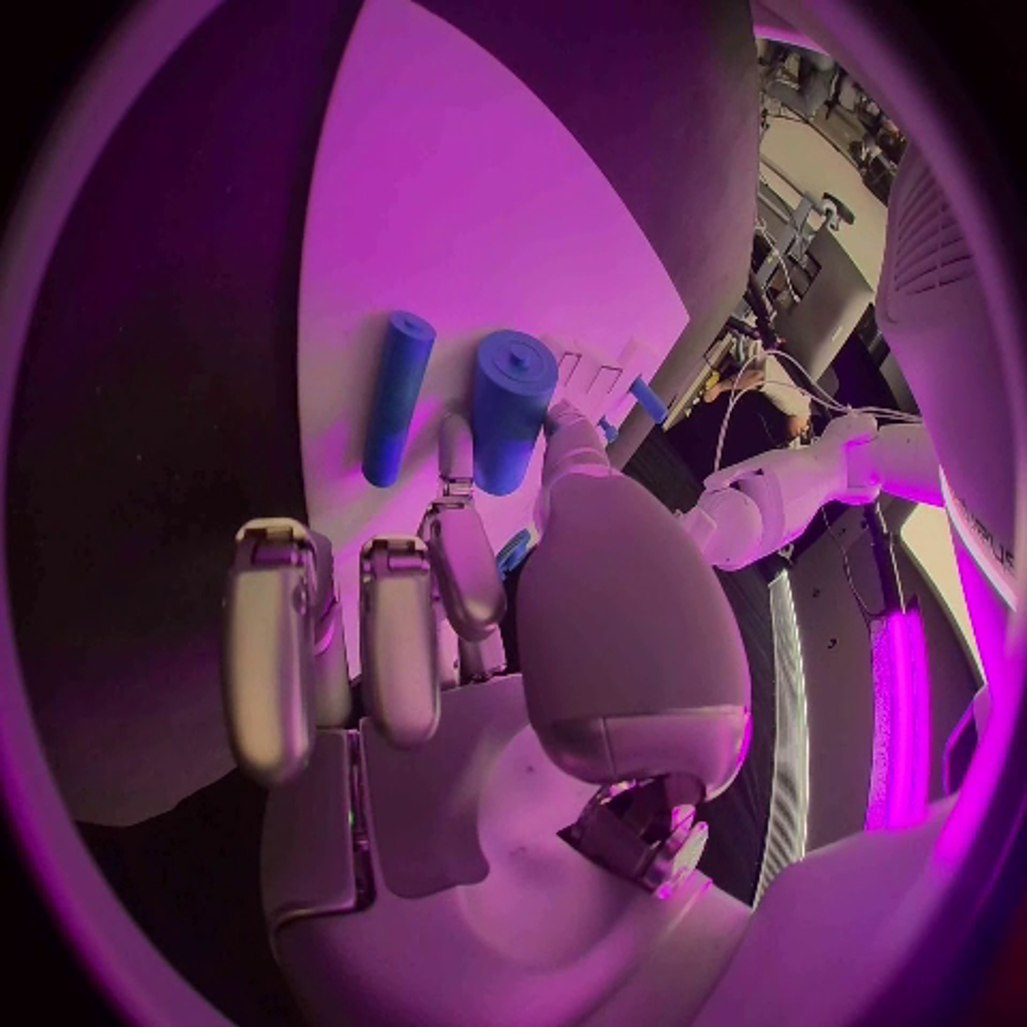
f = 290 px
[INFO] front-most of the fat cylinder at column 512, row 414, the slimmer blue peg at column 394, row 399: slimmer blue peg
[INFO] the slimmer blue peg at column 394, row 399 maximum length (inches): 2
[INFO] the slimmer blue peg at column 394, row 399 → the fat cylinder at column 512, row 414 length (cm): 5
